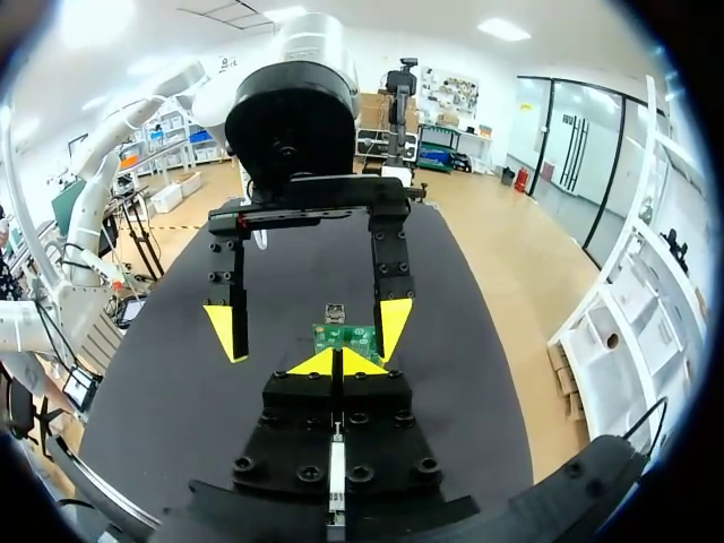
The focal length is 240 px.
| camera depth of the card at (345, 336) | 19.6 cm. |
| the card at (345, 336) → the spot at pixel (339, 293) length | 21.9 cm. |
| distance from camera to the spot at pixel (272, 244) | 52.0 cm. |
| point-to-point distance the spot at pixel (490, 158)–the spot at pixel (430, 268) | 465.0 cm. |
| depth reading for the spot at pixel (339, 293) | 41.4 cm. |
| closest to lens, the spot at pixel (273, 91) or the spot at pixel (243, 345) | The spot at pixel (273, 91). |
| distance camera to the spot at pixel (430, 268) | 46.9 cm. |
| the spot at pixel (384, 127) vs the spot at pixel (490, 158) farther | The spot at pixel (490, 158). |
